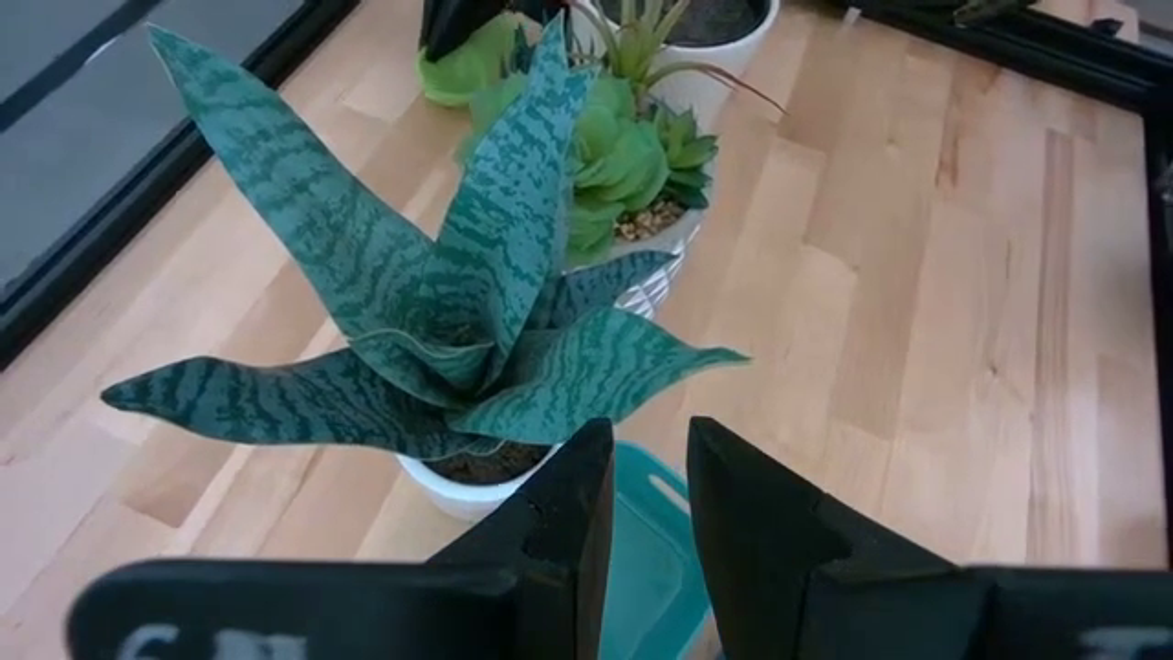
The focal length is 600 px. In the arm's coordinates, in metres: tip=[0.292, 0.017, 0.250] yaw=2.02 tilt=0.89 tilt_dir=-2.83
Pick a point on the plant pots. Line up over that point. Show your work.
Plant pots: at (462, 76)
Going straight down, the gripper lands at: (539, 600)
Gap right in the picture: about -0.081 m
Gap up in the picture: about 0.381 m
Picture right, in the arm's axes = (cos(yaw), sin(yaw)) = (cos(2.02), sin(2.02)) = (-0.434, 0.901)
Picture up, in the arm's axes = (-sin(yaw), cos(yaw)) = (-0.901, -0.434)
Move = gap right * picture right + gap up * picture up = -0.081 * (-0.434, 0.901) + 0.381 * (-0.901, -0.434) = (-0.308, -0.238) m
New position = tip + move = (0.292, 0.017) + (-0.308, -0.238) = (-0.016, -0.221) m
Length of the move = sqrt((-0.308)^2 + (-0.238)^2) = 0.389 m
Lined up already (within 0.02 m)? 0.389 >= 0.02, so no
